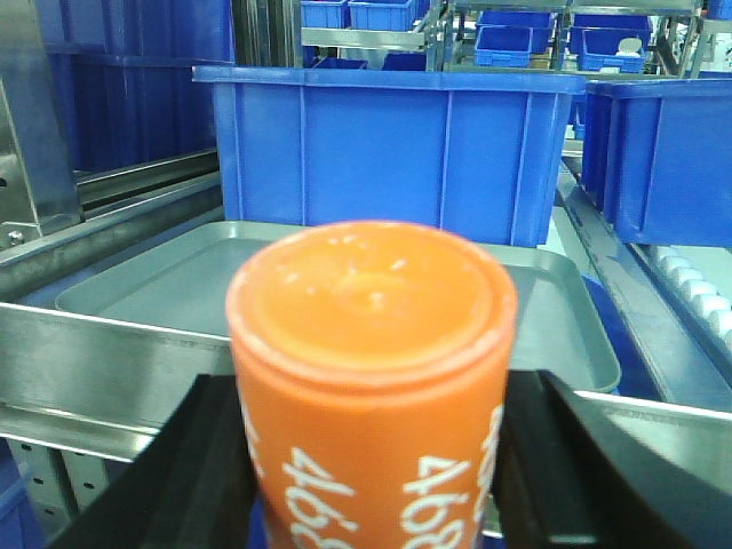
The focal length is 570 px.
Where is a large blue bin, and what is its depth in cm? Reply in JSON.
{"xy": [453, 151], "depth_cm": 52.3}
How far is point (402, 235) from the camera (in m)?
0.106
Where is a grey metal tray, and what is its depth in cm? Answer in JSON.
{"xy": [172, 286], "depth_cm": 45.8}
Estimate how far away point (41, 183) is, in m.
0.466
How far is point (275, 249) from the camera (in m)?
0.104
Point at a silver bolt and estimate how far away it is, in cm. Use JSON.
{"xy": [16, 237], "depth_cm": 46.7}
